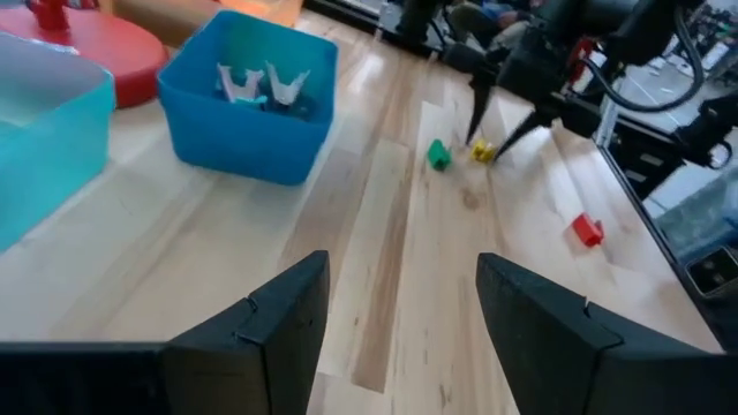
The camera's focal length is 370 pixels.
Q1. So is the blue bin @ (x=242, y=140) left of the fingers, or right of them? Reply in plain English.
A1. Should be left.

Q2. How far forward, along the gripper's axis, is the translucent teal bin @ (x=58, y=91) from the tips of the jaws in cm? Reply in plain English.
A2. 17.3 centimetres in the pointing direction.

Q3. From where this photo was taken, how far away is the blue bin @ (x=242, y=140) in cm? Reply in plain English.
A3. Looks like 28.0 centimetres.

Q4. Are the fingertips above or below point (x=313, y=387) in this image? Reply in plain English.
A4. The fingertips appear above point (x=313, y=387) in the image.

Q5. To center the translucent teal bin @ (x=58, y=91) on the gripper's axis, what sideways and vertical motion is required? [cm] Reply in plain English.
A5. Shift 23.0 centimetres to the left and 4.6 centimetres up.

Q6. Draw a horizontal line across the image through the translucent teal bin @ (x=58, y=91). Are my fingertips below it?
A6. Yes.

